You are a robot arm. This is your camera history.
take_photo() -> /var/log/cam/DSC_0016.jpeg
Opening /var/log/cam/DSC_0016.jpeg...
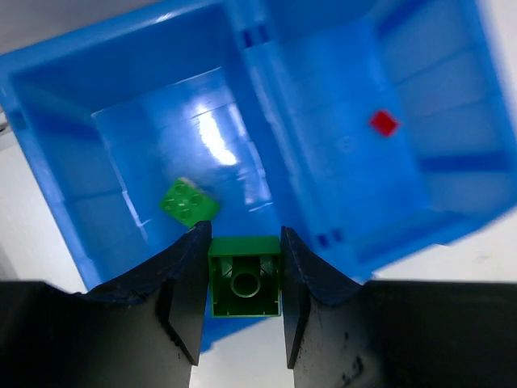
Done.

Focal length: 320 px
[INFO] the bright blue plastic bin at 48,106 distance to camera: 206 mm
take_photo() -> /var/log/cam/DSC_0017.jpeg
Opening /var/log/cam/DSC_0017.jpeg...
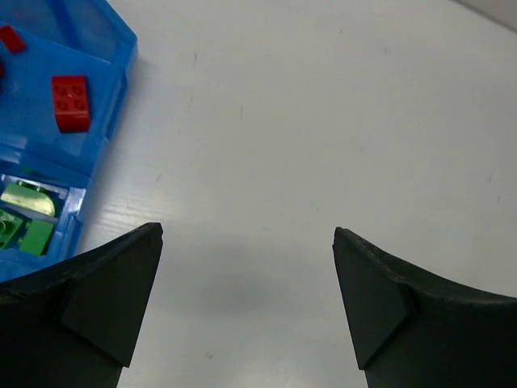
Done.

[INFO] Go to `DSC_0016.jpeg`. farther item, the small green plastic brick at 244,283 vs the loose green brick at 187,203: the loose green brick
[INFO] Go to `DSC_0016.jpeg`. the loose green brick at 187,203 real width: 44 mm
